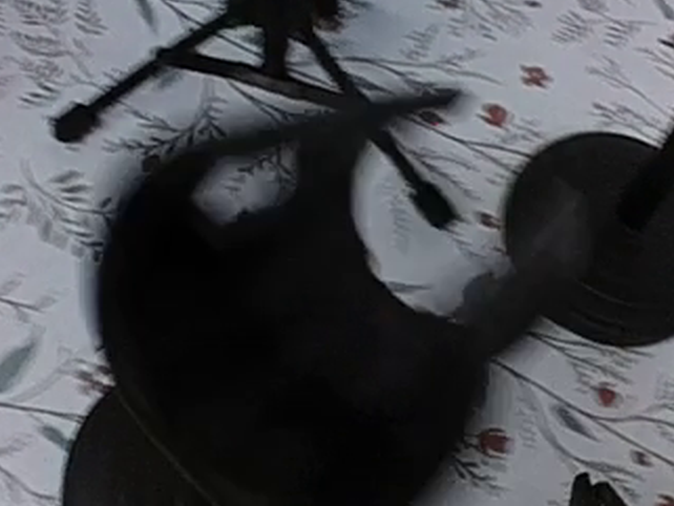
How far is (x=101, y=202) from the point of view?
0.316m

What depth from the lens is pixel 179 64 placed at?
12.38 inches

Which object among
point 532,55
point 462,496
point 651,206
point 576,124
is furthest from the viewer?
point 532,55

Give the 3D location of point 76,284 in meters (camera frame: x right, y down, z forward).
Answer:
(-0.112, 0.016, 0.296)

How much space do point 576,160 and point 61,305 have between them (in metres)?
0.243

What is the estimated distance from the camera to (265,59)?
324 mm

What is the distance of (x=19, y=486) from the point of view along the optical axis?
0.830 feet

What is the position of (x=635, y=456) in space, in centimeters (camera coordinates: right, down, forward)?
(11.9, 8.7, 27.0)

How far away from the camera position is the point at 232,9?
0.949 ft

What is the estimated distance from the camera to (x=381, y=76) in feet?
1.193

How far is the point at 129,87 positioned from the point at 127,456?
0.164 m

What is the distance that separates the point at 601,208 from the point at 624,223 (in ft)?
0.042

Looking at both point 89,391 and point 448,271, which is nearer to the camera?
point 89,391

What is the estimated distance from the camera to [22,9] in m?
0.374

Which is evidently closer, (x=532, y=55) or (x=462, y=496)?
(x=462, y=496)

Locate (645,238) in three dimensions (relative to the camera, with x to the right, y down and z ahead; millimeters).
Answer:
(137, -4, 300)

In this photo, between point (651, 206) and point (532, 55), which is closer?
point (651, 206)

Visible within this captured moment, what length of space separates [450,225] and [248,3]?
13.2 centimetres

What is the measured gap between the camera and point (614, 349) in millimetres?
294

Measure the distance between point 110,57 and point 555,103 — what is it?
240 mm

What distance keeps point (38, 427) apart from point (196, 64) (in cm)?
17.2

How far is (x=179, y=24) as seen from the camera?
37.4 cm

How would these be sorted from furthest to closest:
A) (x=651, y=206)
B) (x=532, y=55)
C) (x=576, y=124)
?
1. (x=532, y=55)
2. (x=576, y=124)
3. (x=651, y=206)
